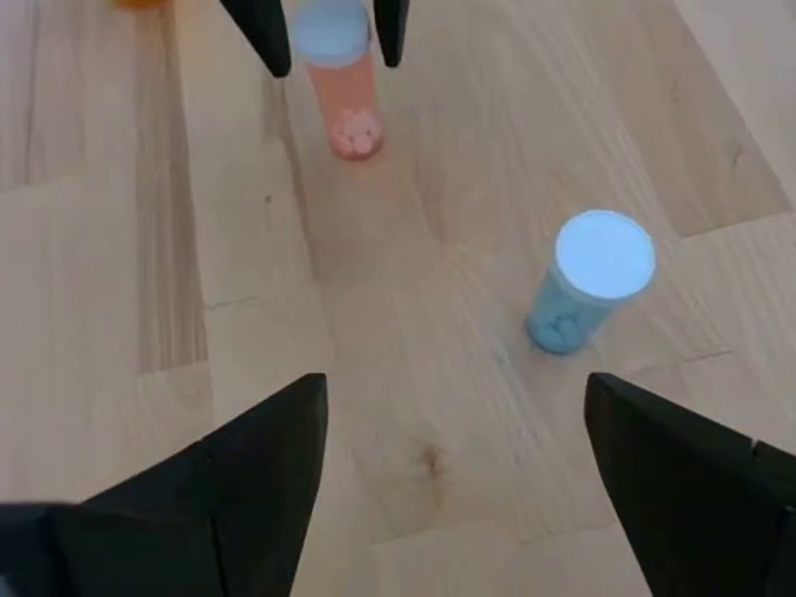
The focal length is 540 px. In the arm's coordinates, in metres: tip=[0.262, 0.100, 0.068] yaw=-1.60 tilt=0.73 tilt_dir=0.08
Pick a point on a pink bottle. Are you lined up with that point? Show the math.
Pink bottle: at (340, 83)
Where the gripper would land, going straight down: (458, 439)
Error right in the picture: about -0.036 m
Error up in the picture: about 0.116 m
Picture right, in the arm's axes = (cos(yaw), sin(yaw)) = (cos(-1.60), sin(-1.60)) = (-0.029, -1.000)
Picture up, in the arm's axes = (-sin(yaw), cos(yaw)) = (1.000, -0.029)
Move = error right * picture right + error up * picture up = -0.036 * (-0.029, -1.000) + 0.116 * (1.000, -0.029) = (0.117, 0.033) m
New position = tip + move = (0.262, 0.100) + (0.117, 0.033) = (0.379, 0.133) m
Length of the move = sqrt(0.117^2 + 0.033^2) = 0.122 m
Lined up (within 0.02 m)? 0.122 >= 0.02, so no
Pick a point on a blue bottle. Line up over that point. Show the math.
Blue bottle: at (586, 284)
Where the gripper would land, going straight down: (458, 439)
Error right in the picture: about 0.034 m
Error up in the picture: about 0.032 m
Picture right, in the arm's axes = (cos(yaw), sin(yaw)) = (cos(-1.60), sin(-1.60)) = (-0.029, -1.000)
Picture up, in the arm's axes = (-sin(yaw), cos(yaw)) = (1.000, -0.029)
Move = error right * picture right + error up * picture up = 0.034 * (-0.029, -1.000) + 0.032 * (1.000, -0.029) = (0.031, -0.035) m
New position = tip + move = (0.262, 0.100) + (0.031, -0.035) = (0.293, 0.065) m
Length of the move = sqrt(0.031^2 + (-0.035)^2) = 0.047 m
Lined up to begin with (within 0.02 m)? 0.047 >= 0.02, so no
